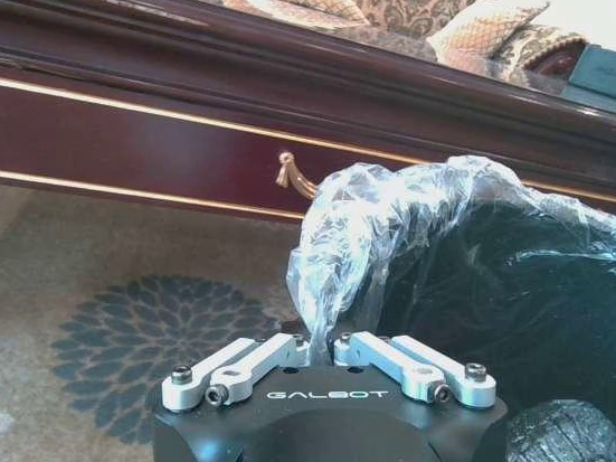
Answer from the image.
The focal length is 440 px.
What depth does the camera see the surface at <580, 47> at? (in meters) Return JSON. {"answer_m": 1.647}
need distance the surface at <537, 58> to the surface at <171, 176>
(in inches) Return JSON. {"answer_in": 64.1}
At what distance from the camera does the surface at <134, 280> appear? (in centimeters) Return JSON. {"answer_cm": 79.4}
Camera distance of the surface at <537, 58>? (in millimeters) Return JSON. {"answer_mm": 1619}
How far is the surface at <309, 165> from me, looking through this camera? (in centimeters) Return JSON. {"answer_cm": 46.8}
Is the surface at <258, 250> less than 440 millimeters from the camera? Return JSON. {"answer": false}
